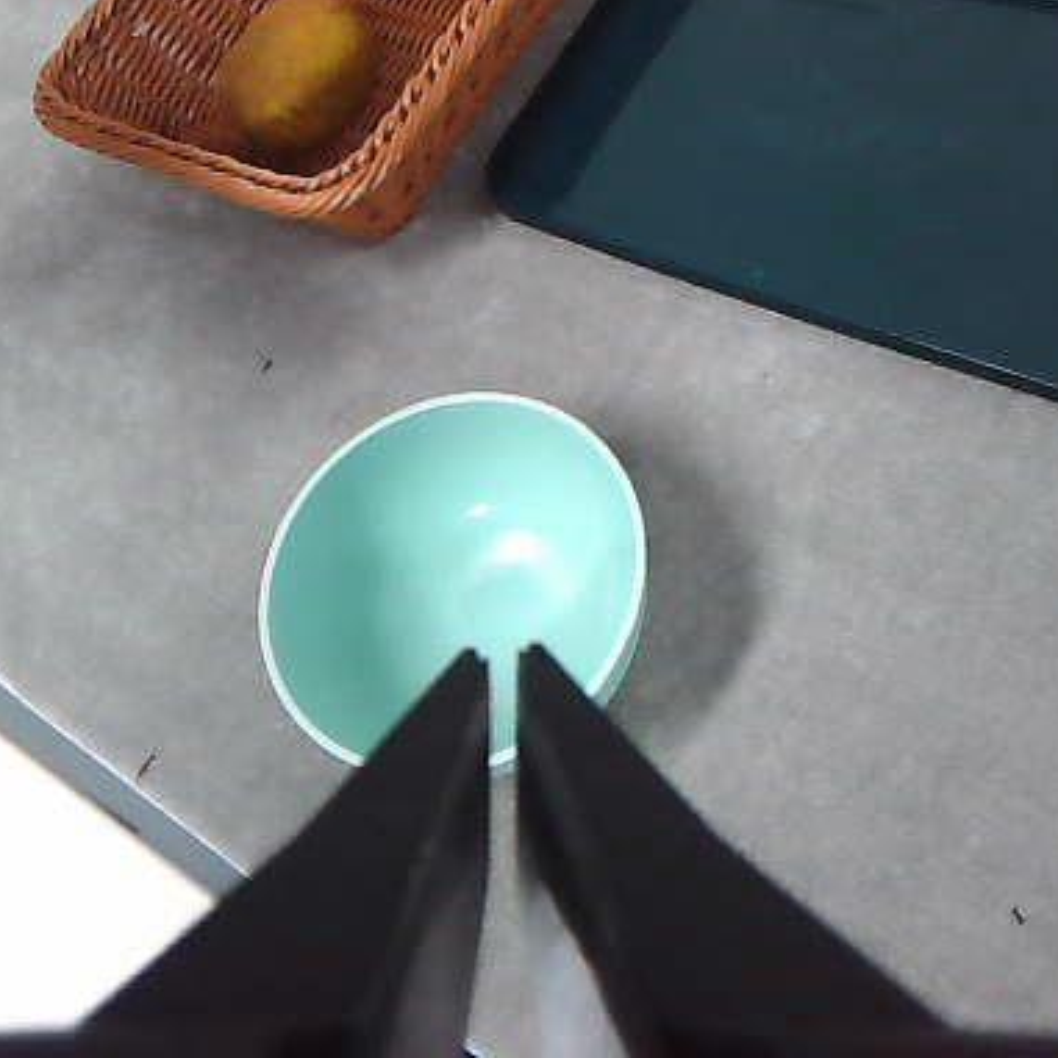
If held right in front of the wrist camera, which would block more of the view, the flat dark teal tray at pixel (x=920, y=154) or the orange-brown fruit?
the flat dark teal tray
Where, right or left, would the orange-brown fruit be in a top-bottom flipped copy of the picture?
left
